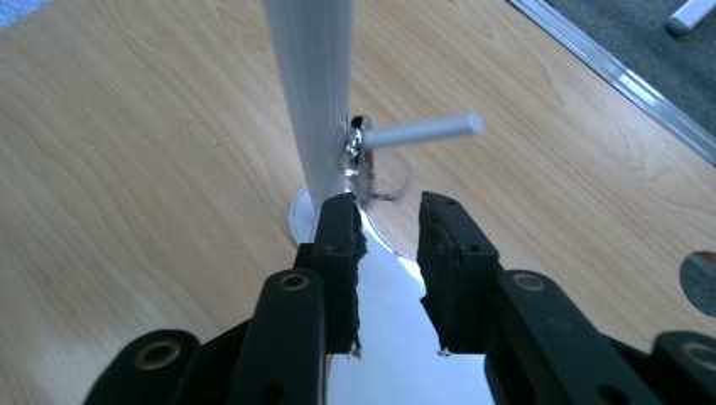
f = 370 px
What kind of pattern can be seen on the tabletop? The tabletop has a light wood grain pattern.
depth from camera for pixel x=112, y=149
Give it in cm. Around 28.8 cm
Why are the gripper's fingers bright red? They aren't red; the gripper's fingers are black.
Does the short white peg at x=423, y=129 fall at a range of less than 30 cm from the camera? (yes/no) Yes
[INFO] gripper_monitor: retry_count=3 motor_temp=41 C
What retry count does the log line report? 3 retries
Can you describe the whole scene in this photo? A black two-fingered gripper reaches over a light wooden surface toward a pale upright pole standing on a shiny round base. A short grey rod sticks out sideways from a chrome fitting on the pole. A metal strip edges the surface at the upper right, with dark grey carpet beyond it.
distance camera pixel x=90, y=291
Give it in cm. Around 25.8 cm
